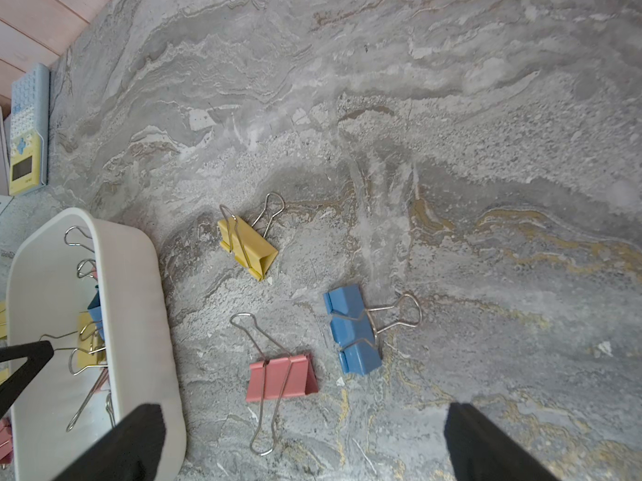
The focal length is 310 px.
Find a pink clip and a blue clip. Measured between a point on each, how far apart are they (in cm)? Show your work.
Pink clip: pixel (301, 384), depth ≈ 21.4 cm
Blue clip: pixel (351, 324), depth ≈ 19.5 cm
Gap across the image ≈ 5.3 cm
Depth gap = 21.4 - 19.5 = 1.9 cm
Total distance = √(gap across the image² + depth gap²) = √(5.3² + 1.9²) = 5.6 cm
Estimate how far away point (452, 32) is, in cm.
19.8
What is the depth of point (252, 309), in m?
0.255
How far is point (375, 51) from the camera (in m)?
0.221
